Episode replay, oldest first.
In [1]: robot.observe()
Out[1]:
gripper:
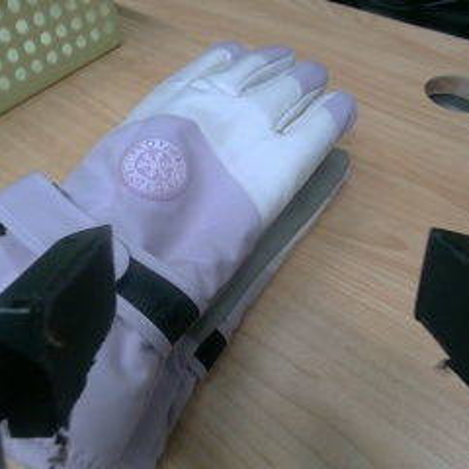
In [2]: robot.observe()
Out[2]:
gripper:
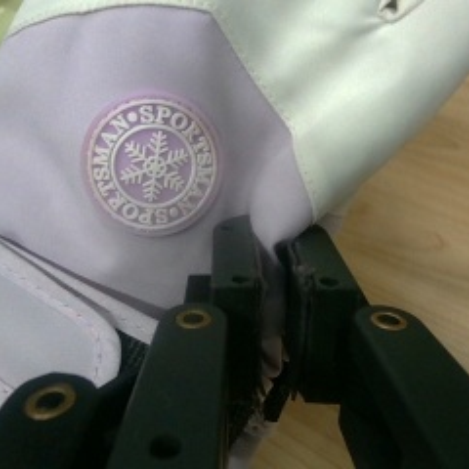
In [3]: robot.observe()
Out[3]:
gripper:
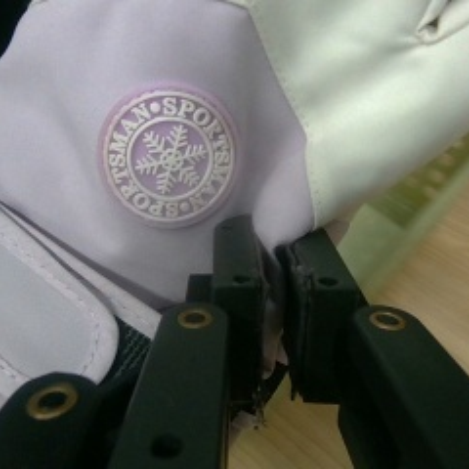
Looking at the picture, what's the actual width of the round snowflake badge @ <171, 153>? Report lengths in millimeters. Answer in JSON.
{"estimate_mm": 29}

